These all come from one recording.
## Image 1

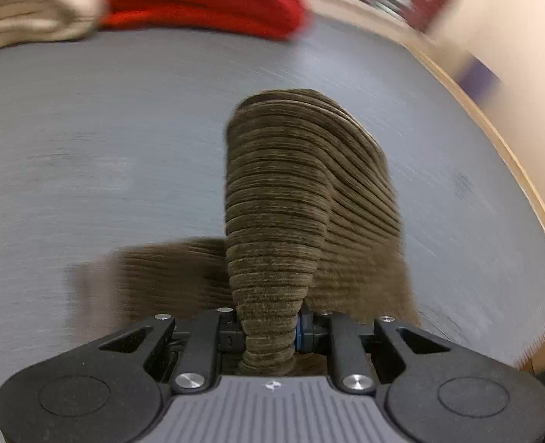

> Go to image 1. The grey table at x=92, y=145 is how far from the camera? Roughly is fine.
34 centimetres
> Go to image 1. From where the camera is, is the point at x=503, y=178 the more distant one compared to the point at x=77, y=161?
yes
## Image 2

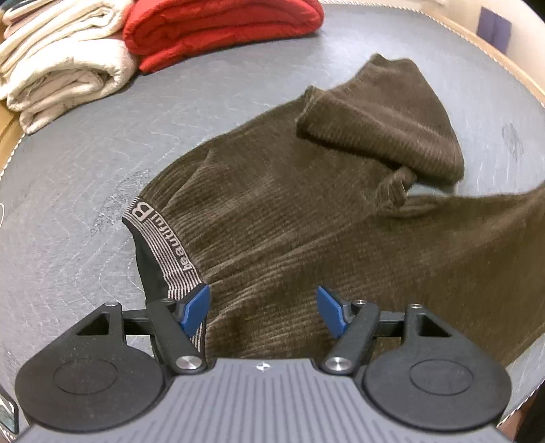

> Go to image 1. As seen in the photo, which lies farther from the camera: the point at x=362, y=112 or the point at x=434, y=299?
the point at x=362, y=112
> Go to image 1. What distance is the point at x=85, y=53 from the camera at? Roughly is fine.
46 centimetres
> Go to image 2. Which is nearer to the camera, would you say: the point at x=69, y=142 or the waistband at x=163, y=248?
the waistband at x=163, y=248
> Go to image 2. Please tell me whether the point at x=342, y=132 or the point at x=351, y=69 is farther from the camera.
the point at x=351, y=69
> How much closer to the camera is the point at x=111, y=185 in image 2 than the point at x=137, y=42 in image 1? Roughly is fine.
14 centimetres
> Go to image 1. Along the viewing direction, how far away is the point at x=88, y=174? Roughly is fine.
31 centimetres
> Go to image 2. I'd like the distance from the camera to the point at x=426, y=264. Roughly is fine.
24 centimetres
